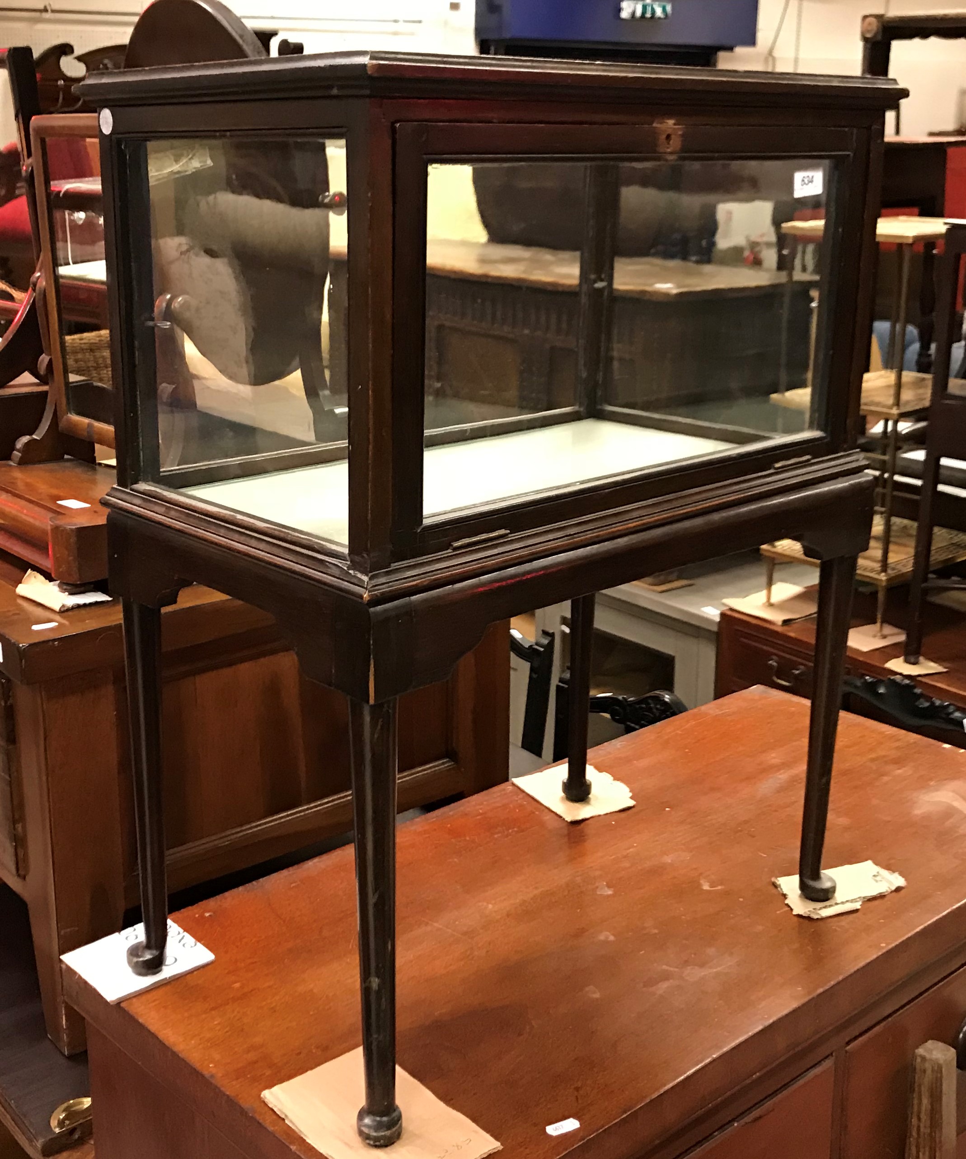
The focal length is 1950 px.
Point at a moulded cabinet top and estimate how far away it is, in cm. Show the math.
Position in the image: (478, 81)
Edges: (78, 87), (907, 93)
Size in the image = sqrt((907 - 78)^2 + (93 - 87)^2) = 829 px
Physical size ≈ 67.7 cm
Distance = focal length * physical size / size in the image = 1950 * 67.7 / 829 = 159.2 cm
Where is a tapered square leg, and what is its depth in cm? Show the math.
Position in the image: (377, 909)
Edges: (373, 707), (381, 1145)
Size in the image = sqrt((381 - 373)^2 + (1145 - 707)^2) = 438 px
Physical size ≈ 37.2 cm
Distance = focal length * physical size / size in the image = 1950 * 37.2 / 438 = 165.6 cm
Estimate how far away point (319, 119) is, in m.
1.526
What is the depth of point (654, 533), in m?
1.804
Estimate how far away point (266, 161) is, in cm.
163.9
